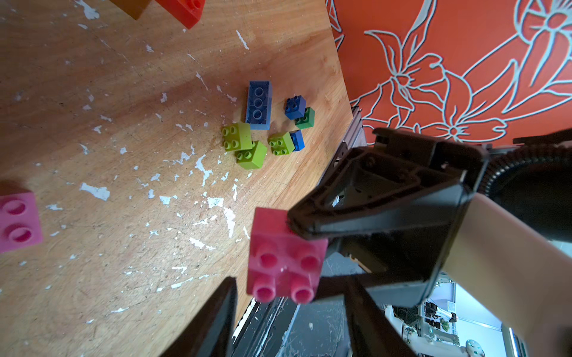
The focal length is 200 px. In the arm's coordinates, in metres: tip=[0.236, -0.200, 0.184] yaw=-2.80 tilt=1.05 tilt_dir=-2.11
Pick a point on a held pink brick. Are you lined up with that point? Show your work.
Held pink brick: at (284, 247)
Going straight down, the gripper lands at: (289, 285)
Offset right in the picture ≈ -0.009 m
Offset up in the picture ≈ 0.018 m
Picture right, in the arm's axes = (cos(yaw), sin(yaw)) = (cos(-2.80), sin(-2.80)) = (-0.942, -0.335)
Picture up, in the arm's axes = (-sin(yaw), cos(yaw)) = (0.335, -0.942)
Move = offset right · picture right + offset up · picture up = -0.009 · (-0.942, -0.335) + 0.018 · (0.335, -0.942) = (0.015, -0.014) m
Goal = tip + move = (0.236, -0.200) + (0.015, -0.014) = (0.251, -0.214) m
Length of the move = √(0.015² + (-0.014)²) = 0.021 m
Lined up (within 0.02 m)? 0.021 ≥ 0.02, so no
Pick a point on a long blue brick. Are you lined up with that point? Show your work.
Long blue brick: at (258, 105)
Going straight down, the gripper lands at: (289, 285)
Offset right in the picture ≈ 0.121 m (measured parallel to the ground, though from here the point appears left of the landing spot)
Offset up in the picture ≈ 0.166 m
Picture right, in the arm's axes = (cos(yaw), sin(yaw)) = (cos(-2.80), sin(-2.80)) = (-0.942, -0.335)
Picture up, in the arm's axes = (-sin(yaw), cos(yaw)) = (0.335, -0.942)
Move = offset right · picture right + offset up · picture up = 0.121 · (-0.942, -0.335) + 0.166 · (0.335, -0.942) = (-0.058, -0.197) m
Goal = tip + move = (0.236, -0.200) + (-0.058, -0.197) = (0.178, -0.397) m
Length of the move = √((-0.058)² + (-0.197)²) = 0.205 m
Lined up (within 0.02 m)? 0.205 ≥ 0.02, so no
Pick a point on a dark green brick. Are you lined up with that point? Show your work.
Dark green brick: at (306, 117)
Going straight down, the gripper lands at: (289, 285)
Offset right in the picture ≈ 0.238 m
Offset up in the picture ≈ 0.183 m
Picture right, in the arm's axes = (cos(yaw), sin(yaw)) = (cos(-2.80), sin(-2.80)) = (-0.942, -0.335)
Picture up, in the arm's axes = (-sin(yaw), cos(yaw)) = (0.335, -0.942)
Move = offset right · picture right + offset up · picture up = 0.238 · (-0.942, -0.335) + 0.183 · (0.335, -0.942) = (-0.163, -0.252) m
Goal = tip + move = (0.236, -0.200) + (-0.163, -0.252) = (0.073, -0.452) m
Length of the move = √((-0.163)² + (-0.252)²) = 0.300 m
Lined up (within 0.02 m)? 0.300 ≥ 0.02, so no
